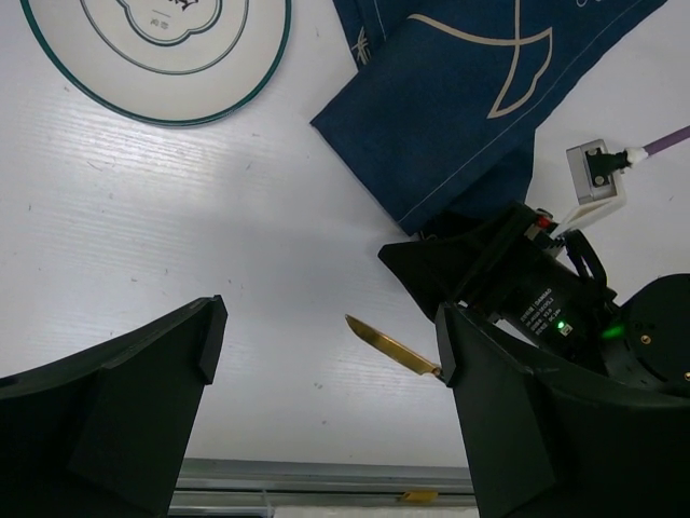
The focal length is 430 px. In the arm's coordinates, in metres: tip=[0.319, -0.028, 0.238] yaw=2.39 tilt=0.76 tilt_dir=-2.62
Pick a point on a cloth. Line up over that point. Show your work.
Cloth: pixel (456, 85)
Going straight down, the gripper lands at: (269, 239)
Error right in the picture ≈ 0.154 m
Error up in the picture ≈ 0.130 m
Picture right, in the arm's axes = (cos(yaw), sin(yaw)) = (cos(2.39), sin(2.39)) = (-0.731, 0.683)
Picture up, in the arm's axes = (-sin(yaw), cos(yaw)) = (-0.683, -0.731)
Move = error right · picture right + error up · picture up = 0.154 · (-0.731, 0.683) + 0.130 · (-0.683, -0.731) = (-0.201, 0.010) m
New position = tip + move = (0.319, -0.028) + (-0.201, 0.010) = (0.118, -0.018) m
Distance to move = √((-0.201)² + 0.010²) = 0.201 m
Already lined up (within 0.02 m)? 0.201 ≥ 0.02, so no
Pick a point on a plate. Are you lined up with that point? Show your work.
Plate: pixel (164, 62)
Going straight down, the gripper lands at: (269, 239)
Error right in the picture ≈ -0.077 m
Error up in the picture ≈ 0.136 m
Picture right, in the arm's axes = (cos(yaw), sin(yaw)) = (cos(2.39), sin(2.39)) = (-0.731, 0.683)
Picture up, in the arm's axes = (-sin(yaw), cos(yaw)) = (-0.683, -0.731)
Move = error right · picture right + error up · picture up = -0.077 · (-0.731, 0.683) + 0.136 · (-0.683, -0.731) = (-0.037, -0.152) m
New position = tip + move = (0.319, -0.028) + (-0.037, -0.152) = (0.282, -0.180) m
Distance to move = √((-0.037)² + (-0.152)²) = 0.156 m
Lined up (within 0.02 m)? 0.156 ≥ 0.02, so no
